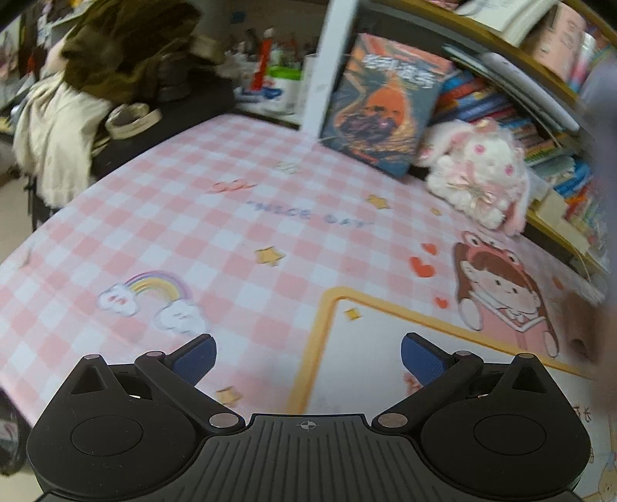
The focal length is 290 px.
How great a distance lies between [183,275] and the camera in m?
0.239

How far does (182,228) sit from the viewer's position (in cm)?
27.7

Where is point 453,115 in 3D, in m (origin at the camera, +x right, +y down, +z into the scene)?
(0.284, -0.299, 0.463)

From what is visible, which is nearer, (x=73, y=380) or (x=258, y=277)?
(x=73, y=380)

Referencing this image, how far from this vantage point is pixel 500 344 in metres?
0.265

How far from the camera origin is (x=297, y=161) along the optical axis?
1.413ft

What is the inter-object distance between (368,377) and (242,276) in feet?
0.456

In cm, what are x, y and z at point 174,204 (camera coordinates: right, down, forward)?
(-15.5, -7.2, 30.0)

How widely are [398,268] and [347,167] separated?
0.724 ft

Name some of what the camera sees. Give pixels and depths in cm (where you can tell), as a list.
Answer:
- bookshelf [540,89]
- upright book [382,100]: 41.5 cm
- pink checked tablecloth [216,239]: 27.7 cm
- plush bunny [482,182]: 40.1 cm

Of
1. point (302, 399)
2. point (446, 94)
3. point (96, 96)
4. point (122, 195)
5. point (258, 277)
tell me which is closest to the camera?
point (302, 399)

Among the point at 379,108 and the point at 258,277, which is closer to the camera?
the point at 258,277

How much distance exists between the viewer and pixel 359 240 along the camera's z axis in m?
0.328

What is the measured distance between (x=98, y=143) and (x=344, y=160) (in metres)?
0.418

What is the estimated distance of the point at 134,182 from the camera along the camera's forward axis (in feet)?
1.025

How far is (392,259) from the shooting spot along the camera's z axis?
32.0cm

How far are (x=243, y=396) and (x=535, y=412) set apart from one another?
17.7 cm

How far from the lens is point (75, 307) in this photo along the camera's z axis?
186 mm
